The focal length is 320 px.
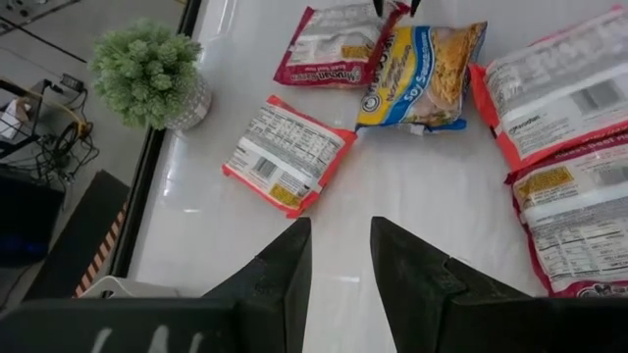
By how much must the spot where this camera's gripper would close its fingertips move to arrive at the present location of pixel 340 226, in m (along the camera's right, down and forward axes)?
(0.014, 0.030, 0.220)

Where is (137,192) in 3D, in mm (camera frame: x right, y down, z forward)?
(-261, 20, 461)

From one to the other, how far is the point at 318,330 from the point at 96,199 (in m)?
2.168

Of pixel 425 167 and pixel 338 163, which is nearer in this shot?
pixel 425 167

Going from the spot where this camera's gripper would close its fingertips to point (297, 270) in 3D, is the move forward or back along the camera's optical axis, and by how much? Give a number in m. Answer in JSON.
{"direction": "back", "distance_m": 0.038}

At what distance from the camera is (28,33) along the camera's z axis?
3.399 meters

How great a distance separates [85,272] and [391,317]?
2205 millimetres

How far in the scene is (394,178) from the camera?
322mm

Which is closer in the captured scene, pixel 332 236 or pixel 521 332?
pixel 521 332

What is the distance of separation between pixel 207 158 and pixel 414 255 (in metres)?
0.412

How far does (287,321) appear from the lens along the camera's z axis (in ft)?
0.201

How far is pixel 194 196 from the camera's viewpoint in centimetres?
43.0

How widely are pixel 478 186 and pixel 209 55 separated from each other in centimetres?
45.1

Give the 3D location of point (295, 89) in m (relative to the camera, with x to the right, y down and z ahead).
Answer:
(-0.028, -0.117, 0.417)

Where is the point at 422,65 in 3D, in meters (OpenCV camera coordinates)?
(0.105, -0.114, 0.316)

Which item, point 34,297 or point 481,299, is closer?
point 481,299

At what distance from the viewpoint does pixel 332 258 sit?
322 millimetres

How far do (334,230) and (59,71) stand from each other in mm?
3586

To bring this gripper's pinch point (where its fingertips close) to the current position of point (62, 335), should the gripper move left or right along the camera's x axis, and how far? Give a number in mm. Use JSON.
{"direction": "left", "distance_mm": 39}

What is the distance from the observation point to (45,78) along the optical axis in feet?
9.417

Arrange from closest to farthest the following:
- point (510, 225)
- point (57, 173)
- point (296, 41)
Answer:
point (510, 225) < point (296, 41) < point (57, 173)

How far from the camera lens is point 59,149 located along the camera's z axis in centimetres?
242.8

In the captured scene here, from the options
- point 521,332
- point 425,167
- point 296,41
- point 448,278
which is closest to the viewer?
point 521,332

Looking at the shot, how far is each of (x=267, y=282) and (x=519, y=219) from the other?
247mm

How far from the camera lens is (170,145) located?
0.486 m

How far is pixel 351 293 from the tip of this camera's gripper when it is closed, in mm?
214

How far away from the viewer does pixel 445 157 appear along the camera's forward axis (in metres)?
0.307
